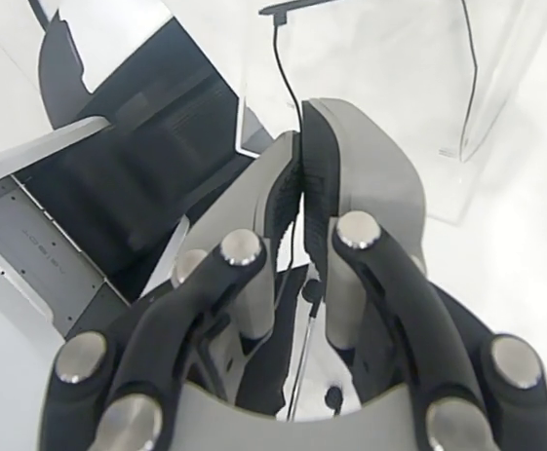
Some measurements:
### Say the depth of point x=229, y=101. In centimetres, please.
64.8 centimetres.

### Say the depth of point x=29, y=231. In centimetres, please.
58.9 centimetres.

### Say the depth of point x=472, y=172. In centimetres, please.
18.7 centimetres.

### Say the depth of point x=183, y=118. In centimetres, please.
63.3 centimetres.

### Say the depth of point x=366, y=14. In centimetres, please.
15.9 centimetres.

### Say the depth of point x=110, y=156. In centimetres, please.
61.2 centimetres.

